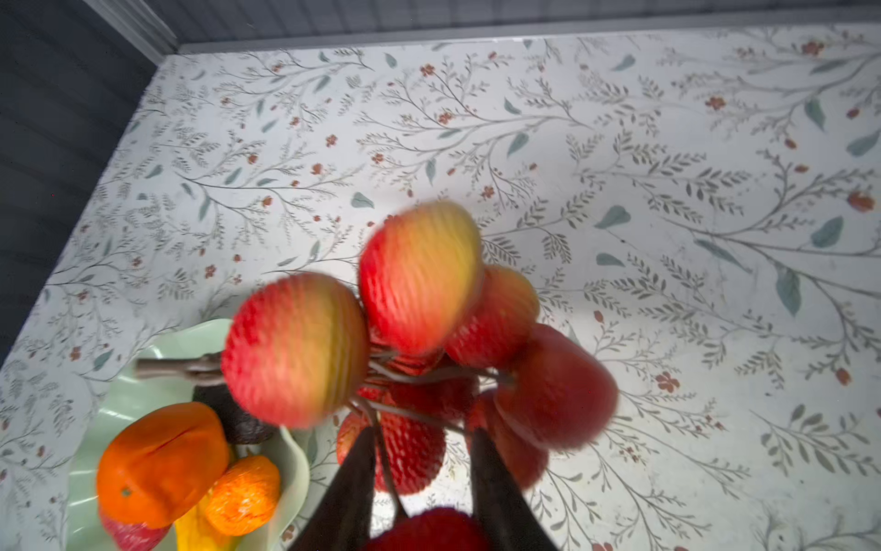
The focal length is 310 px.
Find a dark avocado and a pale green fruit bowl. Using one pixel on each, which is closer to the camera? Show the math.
Dark avocado: pixel (246, 429), depth ≈ 26.3 cm
Pale green fruit bowl: pixel (136, 396), depth ≈ 29.3 cm
Comparison: 26.3 < 29.3
Closer to the camera: dark avocado
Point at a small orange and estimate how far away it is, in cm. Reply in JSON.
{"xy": [243, 500], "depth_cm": 24.5}
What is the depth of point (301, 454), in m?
0.23
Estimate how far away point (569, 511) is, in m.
0.23
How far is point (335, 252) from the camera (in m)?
0.34
